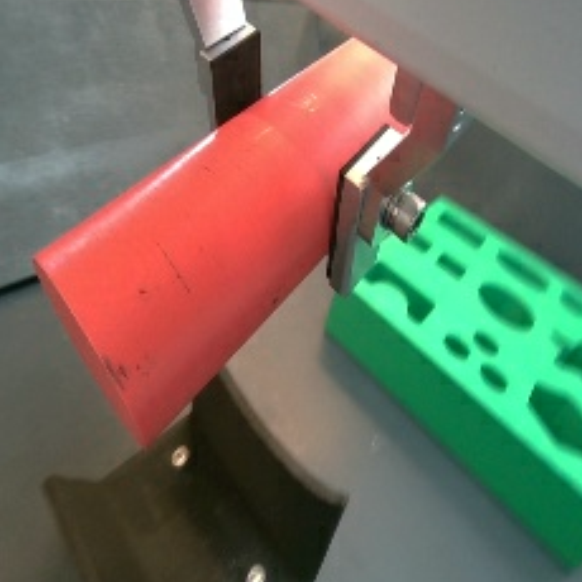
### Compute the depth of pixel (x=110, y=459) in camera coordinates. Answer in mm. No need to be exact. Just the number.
260

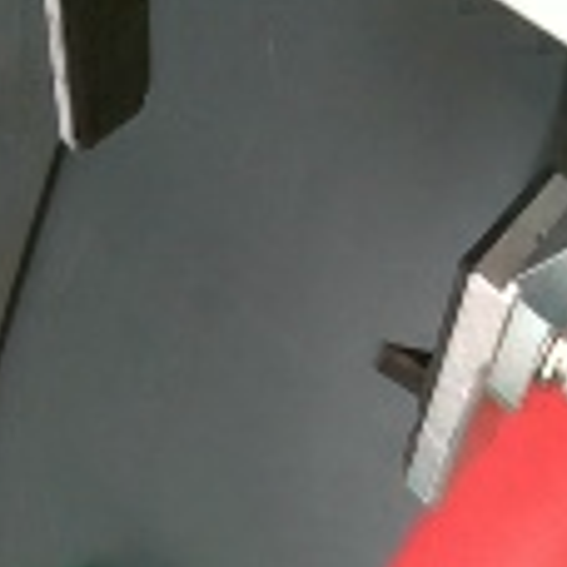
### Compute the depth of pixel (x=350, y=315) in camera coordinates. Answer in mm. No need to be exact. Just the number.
313

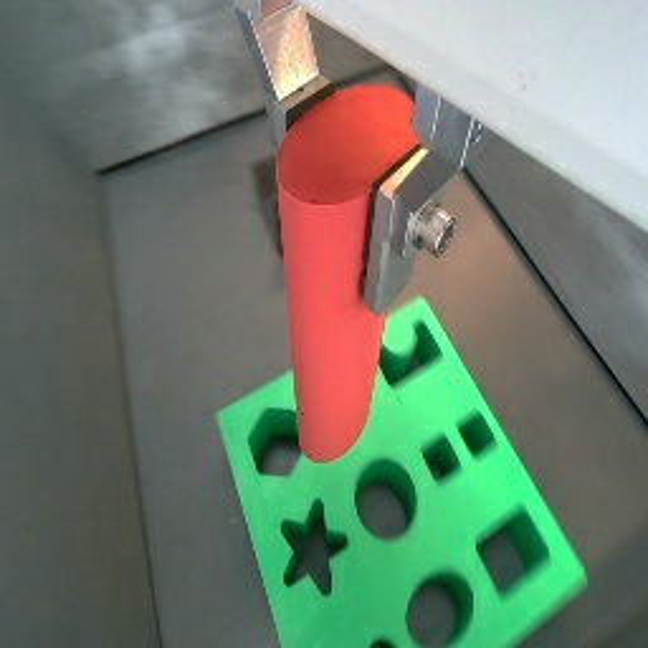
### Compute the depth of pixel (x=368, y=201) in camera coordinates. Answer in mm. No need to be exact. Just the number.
120

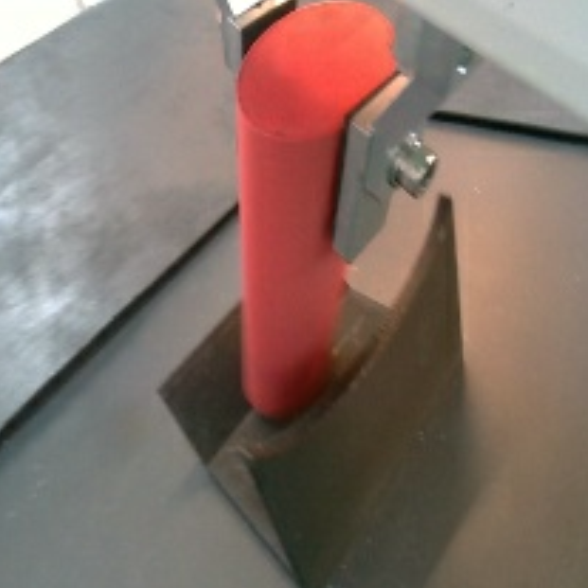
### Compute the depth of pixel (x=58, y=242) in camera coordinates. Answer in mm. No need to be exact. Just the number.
340

